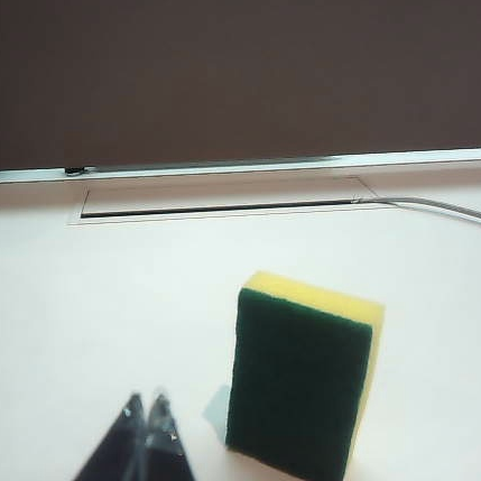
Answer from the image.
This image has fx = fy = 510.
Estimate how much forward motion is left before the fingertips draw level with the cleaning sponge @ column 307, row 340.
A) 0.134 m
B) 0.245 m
A)
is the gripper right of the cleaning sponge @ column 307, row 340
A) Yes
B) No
B)
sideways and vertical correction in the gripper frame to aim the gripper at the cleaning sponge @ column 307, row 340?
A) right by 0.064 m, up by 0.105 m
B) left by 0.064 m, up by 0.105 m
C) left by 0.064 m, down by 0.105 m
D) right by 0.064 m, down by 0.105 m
D)
